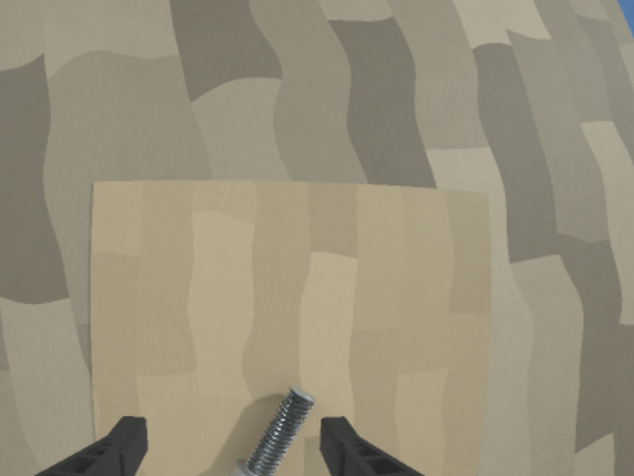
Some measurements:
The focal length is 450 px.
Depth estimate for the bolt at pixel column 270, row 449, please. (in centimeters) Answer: 20.3 centimetres.
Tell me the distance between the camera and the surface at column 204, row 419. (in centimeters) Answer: 21.5 centimetres.
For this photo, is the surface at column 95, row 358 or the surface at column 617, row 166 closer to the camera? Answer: The surface at column 95, row 358.
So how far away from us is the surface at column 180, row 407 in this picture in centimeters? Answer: 21.3 centimetres.
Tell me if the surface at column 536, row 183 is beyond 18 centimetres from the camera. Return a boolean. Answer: True
